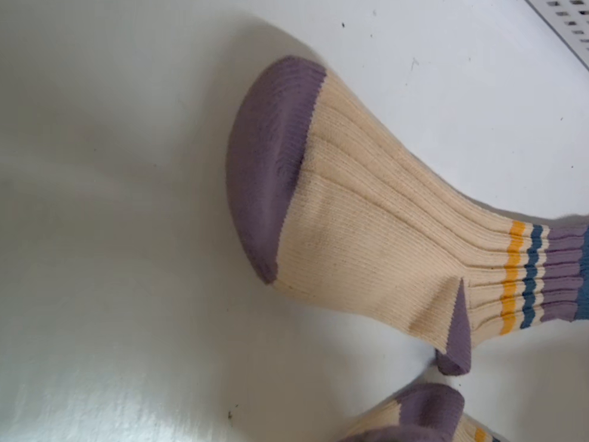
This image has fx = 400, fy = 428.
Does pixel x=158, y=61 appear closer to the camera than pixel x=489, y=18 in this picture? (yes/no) yes
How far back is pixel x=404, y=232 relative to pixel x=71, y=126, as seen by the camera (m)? 0.056
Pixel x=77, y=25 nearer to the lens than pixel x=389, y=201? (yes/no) yes
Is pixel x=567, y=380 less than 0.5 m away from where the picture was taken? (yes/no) yes
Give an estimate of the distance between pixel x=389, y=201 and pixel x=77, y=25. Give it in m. 0.119
